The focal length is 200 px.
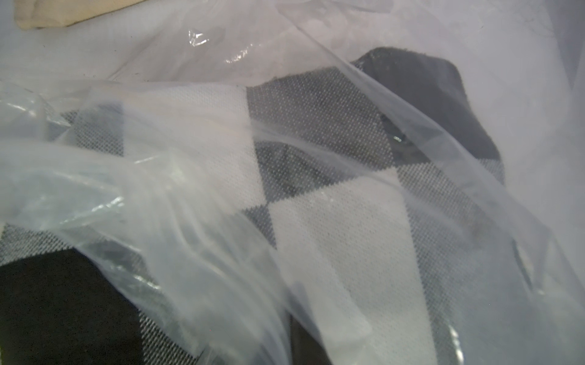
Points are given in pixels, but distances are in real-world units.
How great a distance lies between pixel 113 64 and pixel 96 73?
2.0cm

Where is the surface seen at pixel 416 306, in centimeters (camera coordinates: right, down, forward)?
(6.1, 5.7, 9.9)

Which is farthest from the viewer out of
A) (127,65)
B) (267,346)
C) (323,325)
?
(127,65)

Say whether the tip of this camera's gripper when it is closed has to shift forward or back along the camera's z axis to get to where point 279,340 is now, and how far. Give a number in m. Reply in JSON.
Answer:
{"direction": "back", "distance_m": 0.032}

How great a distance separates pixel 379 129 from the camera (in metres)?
0.106

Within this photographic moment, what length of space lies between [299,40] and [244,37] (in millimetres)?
61

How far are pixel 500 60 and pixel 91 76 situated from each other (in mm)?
448

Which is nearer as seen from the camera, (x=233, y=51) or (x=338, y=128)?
(x=338, y=128)

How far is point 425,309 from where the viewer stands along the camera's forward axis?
0.323ft

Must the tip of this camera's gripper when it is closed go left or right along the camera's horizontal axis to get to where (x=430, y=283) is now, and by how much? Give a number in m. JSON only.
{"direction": "right", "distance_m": 0.068}

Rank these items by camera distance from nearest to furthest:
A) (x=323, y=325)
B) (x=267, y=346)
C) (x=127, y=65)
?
(x=267, y=346)
(x=323, y=325)
(x=127, y=65)

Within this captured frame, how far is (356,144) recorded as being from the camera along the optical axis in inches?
4.13

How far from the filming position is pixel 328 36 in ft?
0.741

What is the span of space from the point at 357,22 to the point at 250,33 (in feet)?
0.392

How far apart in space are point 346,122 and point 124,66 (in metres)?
0.252

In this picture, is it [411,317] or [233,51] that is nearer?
[411,317]

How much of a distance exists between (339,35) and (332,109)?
16.6 cm

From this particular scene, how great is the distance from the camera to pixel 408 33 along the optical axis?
22.8 cm

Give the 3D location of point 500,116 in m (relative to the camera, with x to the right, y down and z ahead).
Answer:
(0.227, -0.064, 0.220)

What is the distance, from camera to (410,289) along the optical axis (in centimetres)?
9.9

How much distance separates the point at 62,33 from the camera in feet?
0.730

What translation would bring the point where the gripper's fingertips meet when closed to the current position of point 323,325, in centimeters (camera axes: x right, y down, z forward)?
(1.5, 1.1, -0.1)

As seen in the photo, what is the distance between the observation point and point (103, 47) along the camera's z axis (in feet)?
0.728

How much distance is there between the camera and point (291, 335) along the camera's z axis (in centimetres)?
8.3

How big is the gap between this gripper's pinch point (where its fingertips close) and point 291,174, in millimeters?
54

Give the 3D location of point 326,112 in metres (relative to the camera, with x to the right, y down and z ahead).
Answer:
(0.020, -0.034, 0.110)

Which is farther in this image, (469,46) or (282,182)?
(469,46)
